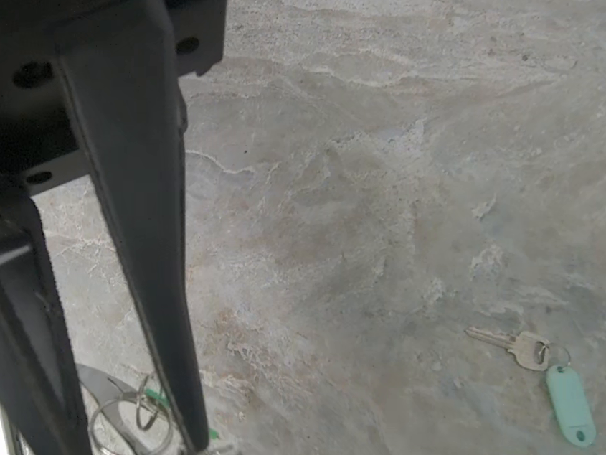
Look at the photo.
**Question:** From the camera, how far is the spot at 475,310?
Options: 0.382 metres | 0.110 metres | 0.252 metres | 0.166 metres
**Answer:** 0.382 metres

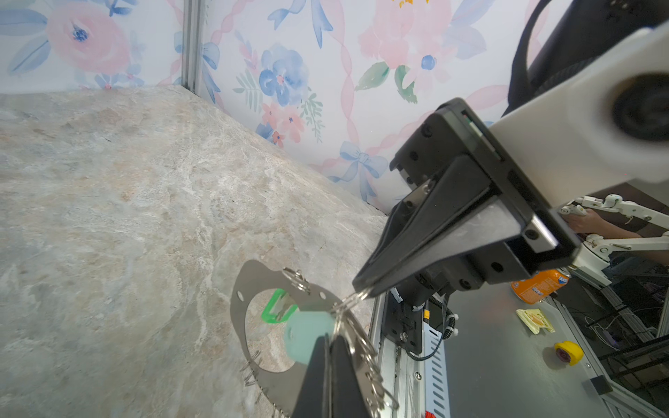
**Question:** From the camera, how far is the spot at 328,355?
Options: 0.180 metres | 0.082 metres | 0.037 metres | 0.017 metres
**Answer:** 0.082 metres

